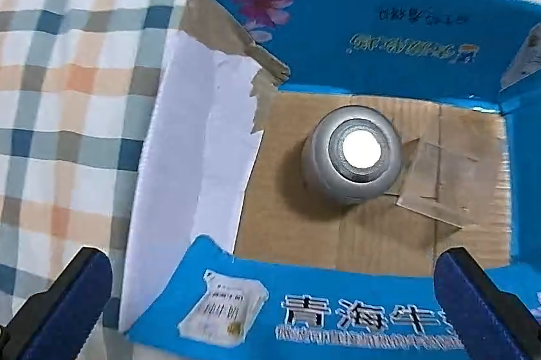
The distance from the camera to the metal tin @ (351,157) is 27 cm.
The metal tin @ (351,157) measures 7 cm across.
Along the camera's viewing axis, the checked cloth @ (11,125) is 36 cm out.
From the metal tin @ (351,157) to the checked cloth @ (11,125) it is 35 cm.
